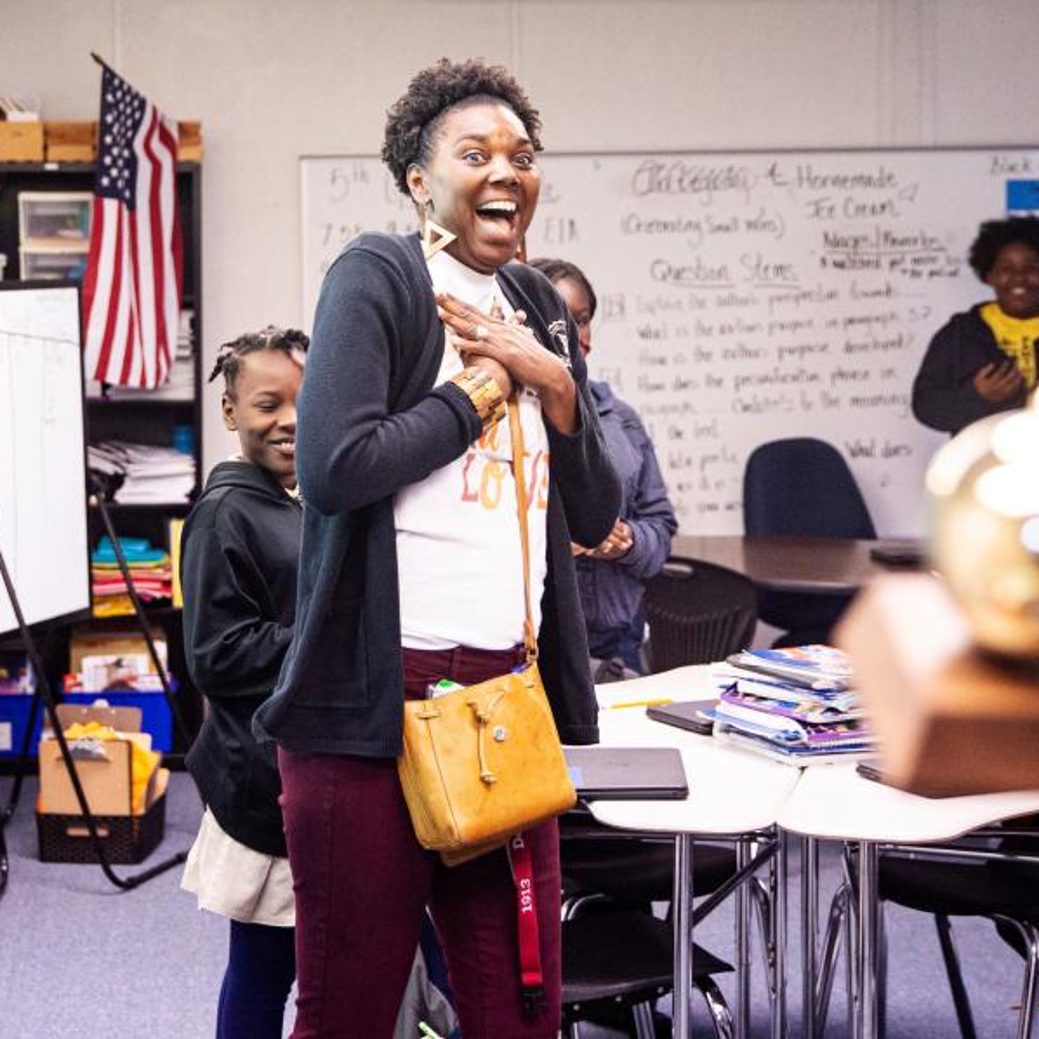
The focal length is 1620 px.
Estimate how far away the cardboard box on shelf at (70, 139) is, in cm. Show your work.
Edges: (44, 141), (97, 141)
True size: about 16.5 cm
Apparent size = 97 - 44 = 53 px
Distance = focal length * true size / apparent size = 1620 * 16.5 / 53 = 504.3 cm
